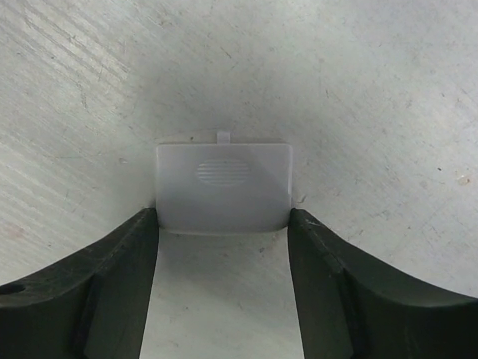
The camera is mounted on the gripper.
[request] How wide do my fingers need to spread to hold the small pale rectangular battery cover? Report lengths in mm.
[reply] approx. 49mm
